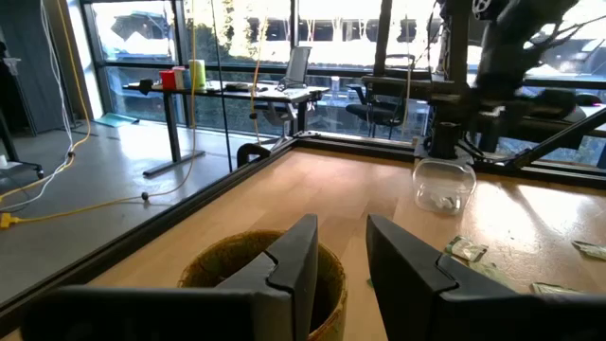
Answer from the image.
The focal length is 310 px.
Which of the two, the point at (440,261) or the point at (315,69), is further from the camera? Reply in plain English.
the point at (315,69)
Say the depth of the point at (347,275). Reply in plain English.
0.35 m from the camera.
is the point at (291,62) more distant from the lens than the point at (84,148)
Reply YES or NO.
NO
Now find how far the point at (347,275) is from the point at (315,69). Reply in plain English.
My estimate is 2.37 m.
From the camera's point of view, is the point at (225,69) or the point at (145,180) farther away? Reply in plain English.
The farther one is the point at (225,69).
